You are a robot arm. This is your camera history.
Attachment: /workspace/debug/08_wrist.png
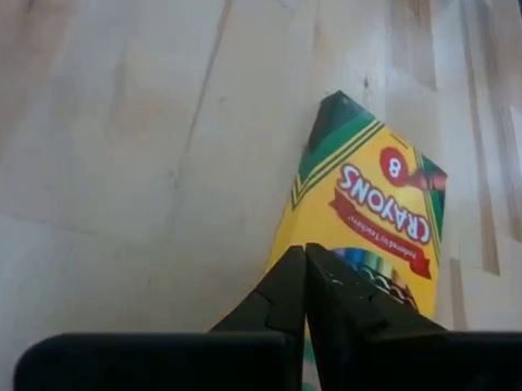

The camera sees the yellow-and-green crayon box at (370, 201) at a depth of 0.141 m.
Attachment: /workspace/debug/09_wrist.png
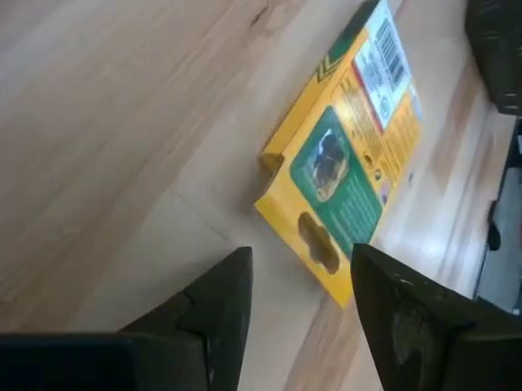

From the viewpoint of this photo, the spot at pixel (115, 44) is 0.080 m away.
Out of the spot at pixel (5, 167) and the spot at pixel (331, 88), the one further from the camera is the spot at pixel (331, 88).
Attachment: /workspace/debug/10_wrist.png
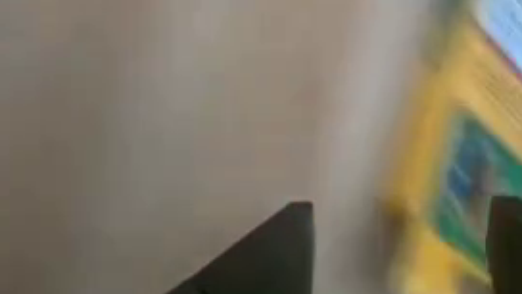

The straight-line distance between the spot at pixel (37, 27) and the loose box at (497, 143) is 0.122 m.
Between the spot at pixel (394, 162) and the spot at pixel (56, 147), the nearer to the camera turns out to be the spot at pixel (56, 147).
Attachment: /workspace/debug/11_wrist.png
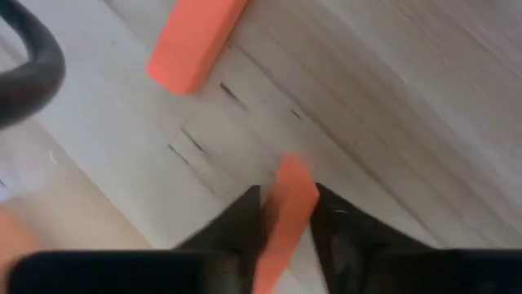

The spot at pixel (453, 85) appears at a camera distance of 0.082 m.
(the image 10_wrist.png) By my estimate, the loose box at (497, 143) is 0.168 m from the camera.
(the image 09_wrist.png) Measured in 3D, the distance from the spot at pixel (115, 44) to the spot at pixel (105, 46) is 0.002 m.
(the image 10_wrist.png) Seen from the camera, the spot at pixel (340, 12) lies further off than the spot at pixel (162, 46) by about 0.027 m.
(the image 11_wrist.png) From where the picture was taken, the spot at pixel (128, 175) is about 0.110 m away.
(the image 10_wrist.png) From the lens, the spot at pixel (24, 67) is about 0.104 m away.
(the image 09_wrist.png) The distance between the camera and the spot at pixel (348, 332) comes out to 0.156 m.
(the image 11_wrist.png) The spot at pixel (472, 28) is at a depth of 0.079 m.
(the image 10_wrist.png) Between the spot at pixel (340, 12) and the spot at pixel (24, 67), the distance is 0.072 m.
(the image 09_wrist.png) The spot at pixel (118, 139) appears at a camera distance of 0.082 m.
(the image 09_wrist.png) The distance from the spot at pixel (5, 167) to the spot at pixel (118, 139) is 0.022 m.
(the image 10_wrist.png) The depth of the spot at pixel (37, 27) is 0.106 m.
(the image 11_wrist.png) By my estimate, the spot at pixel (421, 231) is 0.089 m from the camera.
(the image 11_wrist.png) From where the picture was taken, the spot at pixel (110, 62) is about 0.106 m away.
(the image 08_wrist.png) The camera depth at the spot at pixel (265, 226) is 0.125 m.
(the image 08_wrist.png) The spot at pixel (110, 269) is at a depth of 0.096 m.
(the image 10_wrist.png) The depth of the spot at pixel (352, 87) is 0.146 m.
